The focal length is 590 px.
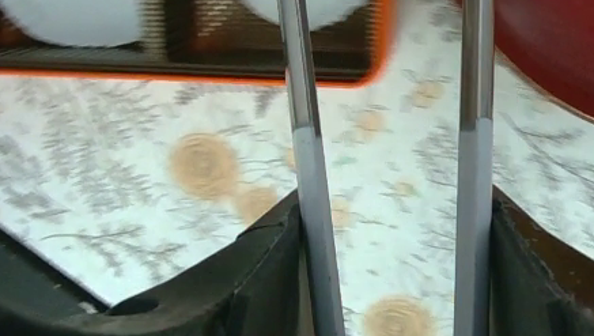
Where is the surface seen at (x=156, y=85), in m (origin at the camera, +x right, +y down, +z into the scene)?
(-0.074, -0.046, 0.336)

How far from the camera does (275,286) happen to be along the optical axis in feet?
0.28

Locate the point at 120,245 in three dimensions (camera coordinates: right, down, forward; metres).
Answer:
(-0.102, 0.045, 0.377)

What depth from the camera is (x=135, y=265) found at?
37.9 cm

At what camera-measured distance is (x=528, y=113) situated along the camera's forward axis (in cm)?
29.4

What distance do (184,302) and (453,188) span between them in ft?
0.85

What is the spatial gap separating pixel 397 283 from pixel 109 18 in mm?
212

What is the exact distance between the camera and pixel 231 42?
307 millimetres

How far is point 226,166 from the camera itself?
34.4 cm

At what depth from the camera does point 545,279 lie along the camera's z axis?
81mm

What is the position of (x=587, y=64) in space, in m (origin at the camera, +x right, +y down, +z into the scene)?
(0.146, -0.052, 0.274)

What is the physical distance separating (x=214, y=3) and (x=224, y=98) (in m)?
0.05

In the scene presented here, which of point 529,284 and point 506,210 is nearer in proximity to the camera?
point 529,284

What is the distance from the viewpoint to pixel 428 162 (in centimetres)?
31.5

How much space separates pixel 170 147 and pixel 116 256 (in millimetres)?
80

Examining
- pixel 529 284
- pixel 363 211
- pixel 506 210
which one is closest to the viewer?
pixel 529 284

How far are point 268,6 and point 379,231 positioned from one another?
13.8cm

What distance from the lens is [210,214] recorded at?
1.169ft

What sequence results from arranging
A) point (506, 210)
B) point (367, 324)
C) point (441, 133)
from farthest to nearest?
point (367, 324) → point (441, 133) → point (506, 210)

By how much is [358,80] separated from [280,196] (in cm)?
11.0

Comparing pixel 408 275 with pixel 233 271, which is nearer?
pixel 233 271

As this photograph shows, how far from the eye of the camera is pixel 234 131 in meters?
0.34

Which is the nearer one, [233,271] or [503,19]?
[233,271]
